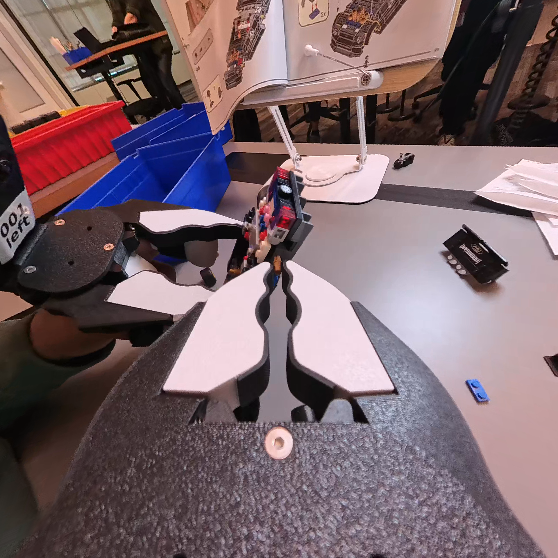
the spot at pixel [84, 37] vs the spot at pixel [473, 339], which is further away
The spot at pixel [84, 37].
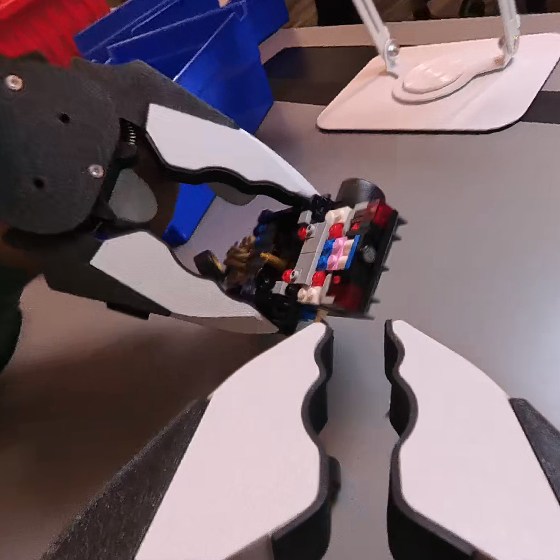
the spot at pixel [84, 123] vs the spot at pixel [452, 117], which is further away
The spot at pixel [452, 117].
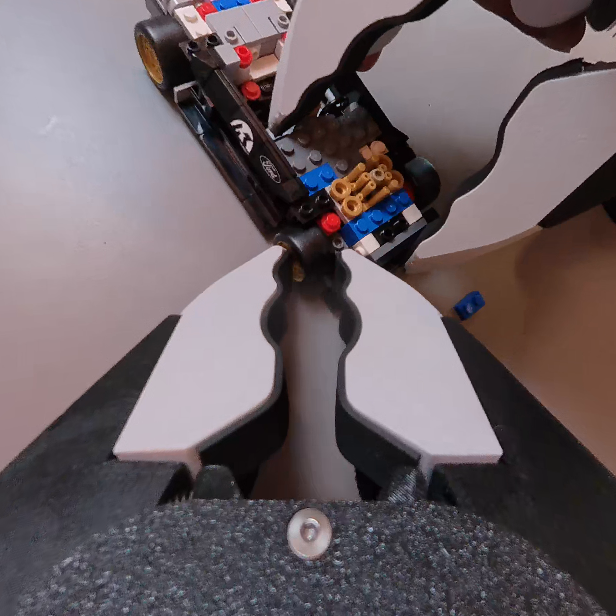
the spot at pixel [360, 498] vs the spot at pixel [491, 194], which is further away
The spot at pixel [360, 498].
